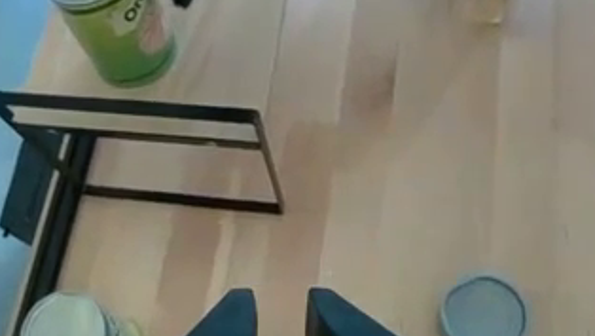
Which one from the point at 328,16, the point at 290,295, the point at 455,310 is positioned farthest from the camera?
the point at 328,16

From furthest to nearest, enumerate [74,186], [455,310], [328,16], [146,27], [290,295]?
1. [328,16]
2. [74,186]
3. [290,295]
4. [455,310]
5. [146,27]

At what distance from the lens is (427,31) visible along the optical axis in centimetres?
63.5

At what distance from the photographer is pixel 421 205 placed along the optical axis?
22.02 inches

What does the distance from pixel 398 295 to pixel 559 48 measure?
0.282m

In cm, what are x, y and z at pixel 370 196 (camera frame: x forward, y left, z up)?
(56.7, -6.4, -2.6)

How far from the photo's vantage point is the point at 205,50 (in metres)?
0.471

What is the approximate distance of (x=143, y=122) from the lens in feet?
1.394

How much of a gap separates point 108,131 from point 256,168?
18.0 cm

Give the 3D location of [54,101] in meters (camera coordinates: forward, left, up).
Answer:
(0.430, 0.177, 0.048)

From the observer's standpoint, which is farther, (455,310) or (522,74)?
(522,74)

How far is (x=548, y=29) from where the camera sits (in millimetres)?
623

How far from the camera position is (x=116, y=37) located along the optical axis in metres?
0.407

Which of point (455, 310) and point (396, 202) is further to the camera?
point (396, 202)

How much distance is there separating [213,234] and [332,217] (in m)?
0.110

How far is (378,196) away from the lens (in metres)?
0.567

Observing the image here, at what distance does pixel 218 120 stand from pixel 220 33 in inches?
3.91

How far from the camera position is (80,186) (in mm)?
587

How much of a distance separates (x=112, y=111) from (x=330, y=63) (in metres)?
0.269

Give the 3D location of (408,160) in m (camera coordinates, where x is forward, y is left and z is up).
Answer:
(0.579, -0.099, 0.006)

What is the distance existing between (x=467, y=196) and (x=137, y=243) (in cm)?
30.2

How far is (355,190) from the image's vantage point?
22.44 inches

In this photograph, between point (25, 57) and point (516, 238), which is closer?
point (516, 238)
